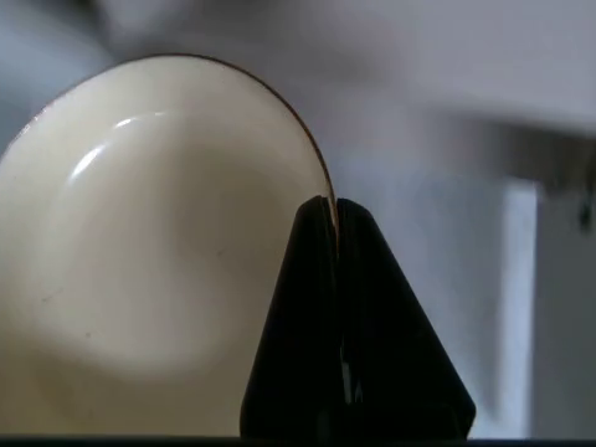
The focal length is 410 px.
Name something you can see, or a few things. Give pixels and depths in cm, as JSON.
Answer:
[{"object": "small cream shallow bowl", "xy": [142, 236], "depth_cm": 17.3}]

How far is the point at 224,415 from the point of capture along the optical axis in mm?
146

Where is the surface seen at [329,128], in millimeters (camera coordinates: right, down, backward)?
(40, -122, -516)

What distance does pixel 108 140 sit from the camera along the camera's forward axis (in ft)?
0.562

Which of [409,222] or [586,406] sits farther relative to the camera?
[409,222]

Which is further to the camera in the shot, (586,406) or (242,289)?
(586,406)

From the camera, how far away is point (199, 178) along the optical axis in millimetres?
168

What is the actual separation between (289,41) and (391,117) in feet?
0.532

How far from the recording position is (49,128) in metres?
0.161

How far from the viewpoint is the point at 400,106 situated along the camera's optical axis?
49.8 cm

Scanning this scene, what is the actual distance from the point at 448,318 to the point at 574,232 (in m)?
0.255

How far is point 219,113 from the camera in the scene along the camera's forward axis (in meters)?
0.158

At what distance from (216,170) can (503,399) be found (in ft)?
2.097

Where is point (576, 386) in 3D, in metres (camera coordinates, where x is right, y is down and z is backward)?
(0.284, 0.167, -0.405)

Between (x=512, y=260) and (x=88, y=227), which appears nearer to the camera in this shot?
(x=88, y=227)

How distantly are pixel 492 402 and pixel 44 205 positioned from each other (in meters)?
0.668

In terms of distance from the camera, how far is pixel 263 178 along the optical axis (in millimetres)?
157

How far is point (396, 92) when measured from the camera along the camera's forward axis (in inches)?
19.57
